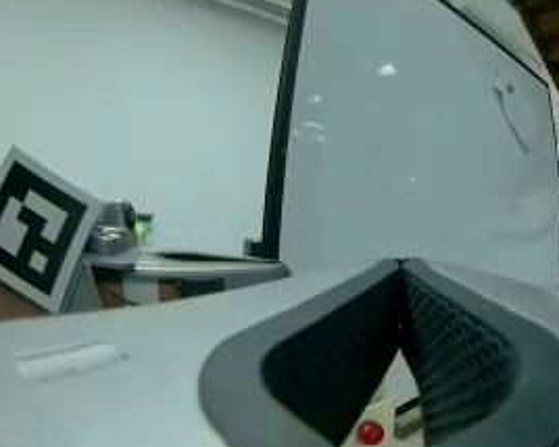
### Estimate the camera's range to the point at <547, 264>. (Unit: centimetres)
From the viewpoint of this photo, the point at <547, 264> is 95.3 cm away.

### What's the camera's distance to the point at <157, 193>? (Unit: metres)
The point at <157, 193> has a depth from the camera of 2.023 m.

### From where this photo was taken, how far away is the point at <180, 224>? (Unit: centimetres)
The point at <180, 224> lies at roughly 207.8 cm from the camera.

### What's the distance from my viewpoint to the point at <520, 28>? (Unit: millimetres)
The range from the camera to the point at <520, 28> is 1608 mm.

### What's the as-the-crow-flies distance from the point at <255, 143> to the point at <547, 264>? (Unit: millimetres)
The point at <547, 264> lies at a distance from the point at <255, 143> of about 1894 mm.

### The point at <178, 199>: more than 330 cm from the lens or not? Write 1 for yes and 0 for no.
0

